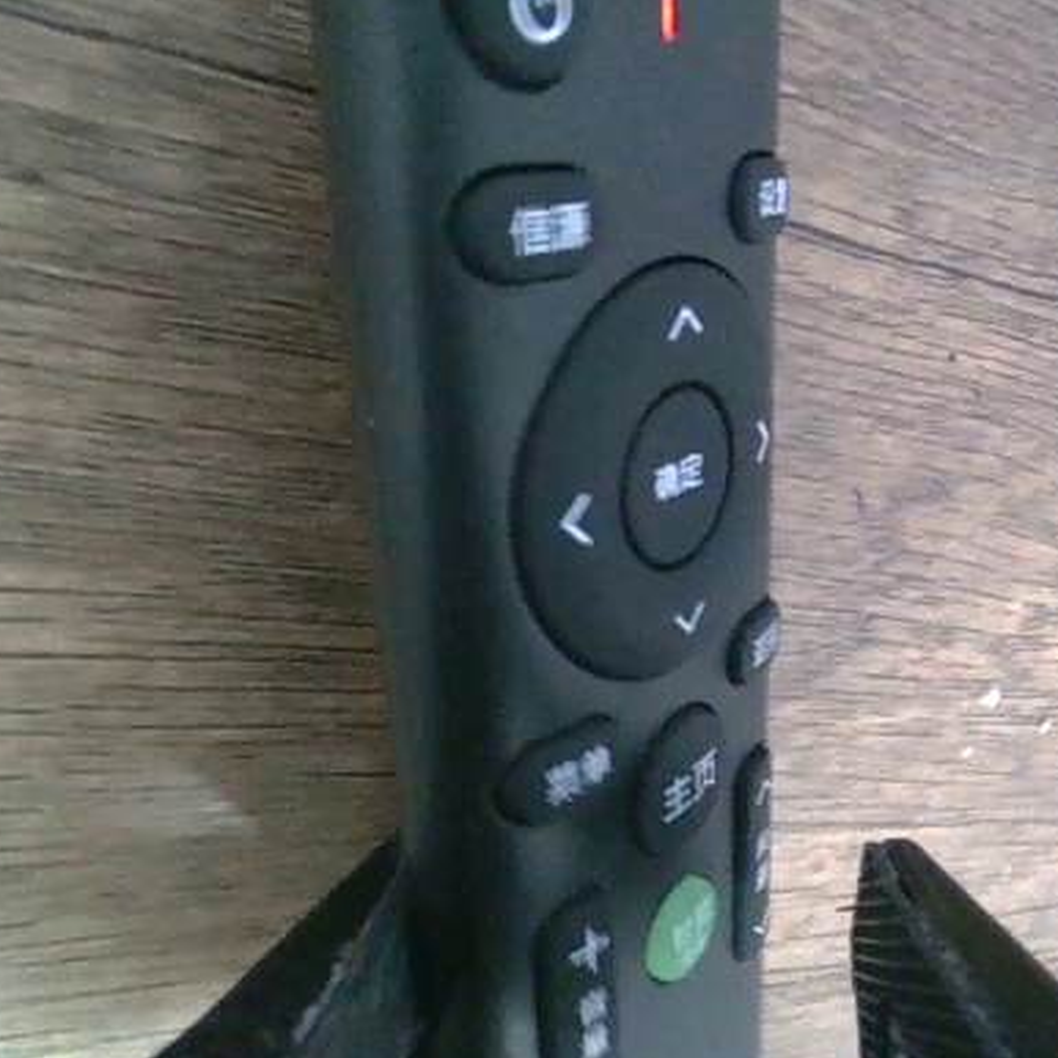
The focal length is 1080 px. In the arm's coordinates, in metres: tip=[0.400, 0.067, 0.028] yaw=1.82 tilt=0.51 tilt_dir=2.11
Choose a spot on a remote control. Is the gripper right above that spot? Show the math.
Remote control: at (545, 39)
Going straight down, the gripper lands at: (671, 906)
Error right in the image ≈ -0.015 m
Error up in the image ≈ 0.069 m
Image right, in the arm's axes = (cos(yaw), sin(yaw)) = (cos(1.82), sin(1.82)) = (-0.247, 0.969)
Image up, in the arm's axes = (-sin(yaw), cos(yaw)) = (-0.969, -0.247)
Move = error right × image right + error up × image up = -0.015 × (-0.247, 0.969) + 0.069 × (-0.969, -0.247) = (-0.063, -0.032) m
Goal = tip + move = (0.400, 0.067) + (-0.063, -0.032) = (0.337, 0.035) m
Length of the move = √((-0.063)² + (-0.032)²) = 0.071 m
Lined up (within 0.02 m)? 0.071 ≥ 0.02, so no
